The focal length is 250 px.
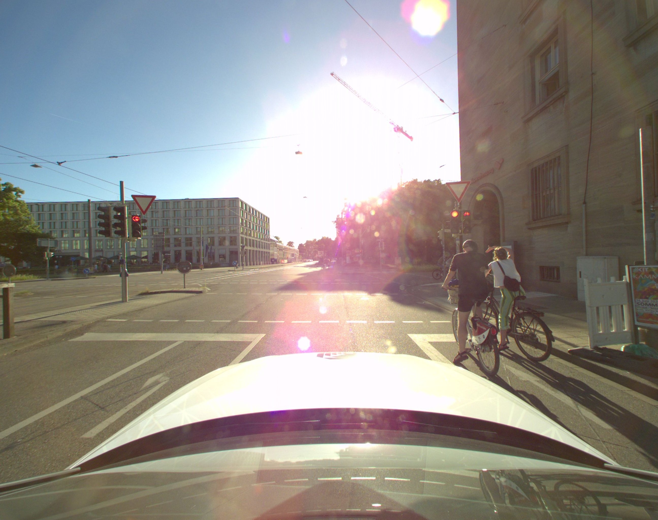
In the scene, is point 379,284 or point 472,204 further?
point 379,284

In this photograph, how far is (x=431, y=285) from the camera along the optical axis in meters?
14.0

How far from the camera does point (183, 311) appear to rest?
756cm

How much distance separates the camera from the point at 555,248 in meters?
8.34

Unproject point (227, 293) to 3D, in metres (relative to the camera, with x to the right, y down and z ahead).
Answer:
(-4.90, 1.61, 11.40)

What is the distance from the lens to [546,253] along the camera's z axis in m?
8.70

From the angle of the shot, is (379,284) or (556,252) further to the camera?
(379,284)

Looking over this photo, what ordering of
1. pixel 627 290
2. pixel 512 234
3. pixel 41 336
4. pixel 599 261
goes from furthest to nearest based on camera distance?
1. pixel 512 234
2. pixel 599 261
3. pixel 41 336
4. pixel 627 290

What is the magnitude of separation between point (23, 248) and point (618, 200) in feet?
209

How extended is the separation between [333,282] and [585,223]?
12.3 m

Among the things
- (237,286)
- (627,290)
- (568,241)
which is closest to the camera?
(627,290)

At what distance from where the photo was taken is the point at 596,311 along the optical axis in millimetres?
3667

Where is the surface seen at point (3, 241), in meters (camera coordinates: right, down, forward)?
(-47.70, -2.40, 35.59)

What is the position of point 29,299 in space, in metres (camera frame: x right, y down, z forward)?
(-13.76, 1.83, 11.14)

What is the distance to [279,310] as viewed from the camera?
7.63 meters

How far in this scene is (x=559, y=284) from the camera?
8.24 meters

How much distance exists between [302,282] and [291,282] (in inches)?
30.9

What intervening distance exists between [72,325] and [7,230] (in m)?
50.5

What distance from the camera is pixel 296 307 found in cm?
812

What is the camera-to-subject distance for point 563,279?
26.6 feet

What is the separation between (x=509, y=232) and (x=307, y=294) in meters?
9.20

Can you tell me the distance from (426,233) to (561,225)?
36344mm

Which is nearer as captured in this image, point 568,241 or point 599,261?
point 599,261
